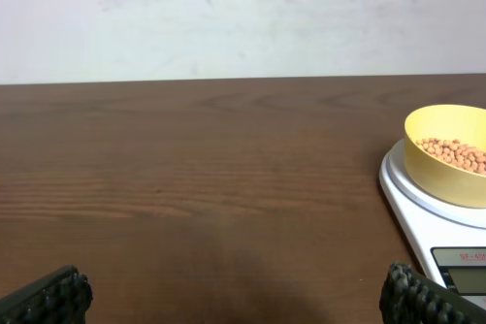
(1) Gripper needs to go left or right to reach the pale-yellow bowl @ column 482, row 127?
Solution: right
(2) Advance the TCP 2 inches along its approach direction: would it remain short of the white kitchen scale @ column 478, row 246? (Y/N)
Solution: Y
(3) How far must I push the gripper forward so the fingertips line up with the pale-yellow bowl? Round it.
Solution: 10 inches
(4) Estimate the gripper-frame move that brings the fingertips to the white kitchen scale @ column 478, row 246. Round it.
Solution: 8 inches to the right; 4 inches down; 5 inches forward
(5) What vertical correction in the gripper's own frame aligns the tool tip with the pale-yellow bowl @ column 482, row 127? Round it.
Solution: 1 inch down
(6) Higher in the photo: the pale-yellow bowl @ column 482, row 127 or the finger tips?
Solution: the pale-yellow bowl @ column 482, row 127
